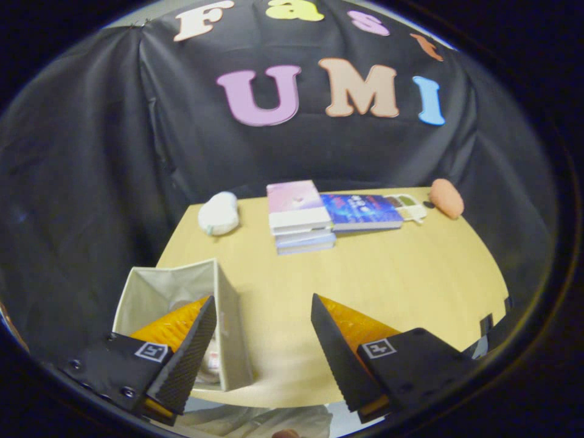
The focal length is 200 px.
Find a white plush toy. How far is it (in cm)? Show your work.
Position in the image: (218, 213)
Opposite edges: (198, 215), (237, 211)
Size in the image = √((237 - 198)² + (215 - 211)²) = 39 px
Actual size ≈ 12.5 cm
Depth = focal length · actual size / size in the image = 200 · 12.5 / 39 = 64.1 cm
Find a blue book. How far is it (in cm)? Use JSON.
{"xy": [361, 212], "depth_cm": 56.0}
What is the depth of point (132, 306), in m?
0.293
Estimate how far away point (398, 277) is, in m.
0.415
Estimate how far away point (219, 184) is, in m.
0.873
